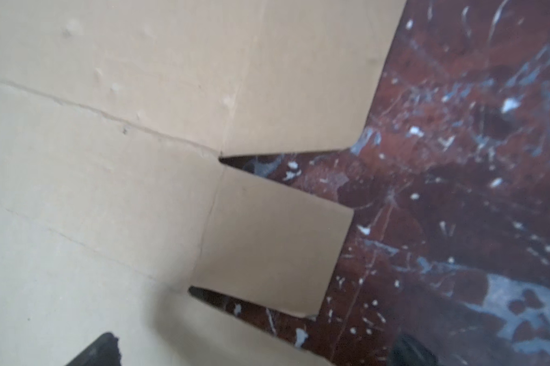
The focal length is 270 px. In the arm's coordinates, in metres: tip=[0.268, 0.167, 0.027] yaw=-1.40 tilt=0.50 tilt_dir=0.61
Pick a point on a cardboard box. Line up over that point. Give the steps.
Cardboard box: at (138, 61)
Where the gripper would land: (264, 319)
Error right in the image: about -0.050 m
Error up in the image: about 0.098 m
Image right, in the arm's axes = (cos(yaw), sin(yaw)) = (cos(-1.40), sin(-1.40)) = (0.170, -0.985)
Image up, in the arm's axes = (-sin(yaw), cos(yaw)) = (0.985, 0.170)
Move = error right * image right + error up * image up = -0.050 * (0.170, -0.985) + 0.098 * (0.985, 0.170) = (0.088, 0.066) m
Target = tip + move = (0.268, 0.167) + (0.088, 0.066) = (0.356, 0.233) m
Length of the move = sqrt(0.088^2 + 0.066^2) = 0.110 m
Lined up before moving (within 0.02 m)? 0.110 >= 0.02, so no
